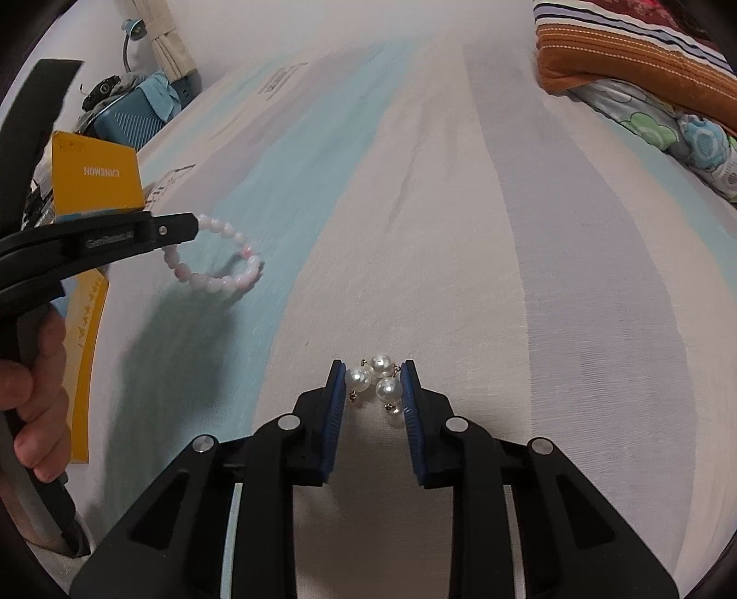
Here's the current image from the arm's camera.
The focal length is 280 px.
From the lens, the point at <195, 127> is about 0.559 m away.
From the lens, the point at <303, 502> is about 0.114 m away.
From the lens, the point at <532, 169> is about 0.245 m away.
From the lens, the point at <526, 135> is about 0.297 m away.
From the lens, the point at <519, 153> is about 0.267 m away.
